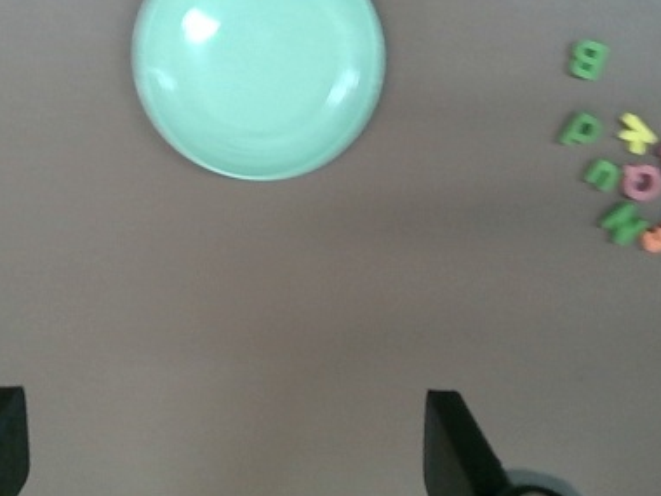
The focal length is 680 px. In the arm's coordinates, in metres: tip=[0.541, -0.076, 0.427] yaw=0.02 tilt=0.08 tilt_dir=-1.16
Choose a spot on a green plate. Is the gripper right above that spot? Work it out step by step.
Green plate: pixel (256, 51)
Where the gripper would land: (240, 165)
Gap right in the image: about 0.016 m
Gap up in the image: about 0.097 m
Image right, in the arm's axes = (cos(yaw), sin(yaw)) = (cos(0.02), sin(0.02)) = (1.000, 0.020)
Image up, in the arm's axes = (-sin(yaw), cos(yaw)) = (-0.020, 1.000)
Move = gap right * image right + gap up * image up = 0.016 * (1.000, 0.020) + 0.097 * (-0.020, 1.000) = (0.014, 0.097) m
Goal = tip + move = (0.541, -0.076) + (0.014, 0.097) = (0.555, 0.021) m
Distance to move = sqrt(0.014^2 + 0.097^2) = 0.098 m
Lined up (within 0.02 m)? 0.098 >= 0.02, so no
